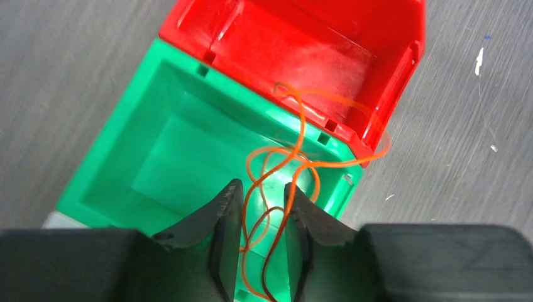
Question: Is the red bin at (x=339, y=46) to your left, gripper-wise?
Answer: nope

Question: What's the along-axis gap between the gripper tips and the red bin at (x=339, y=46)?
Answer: approximately 161 millimetres

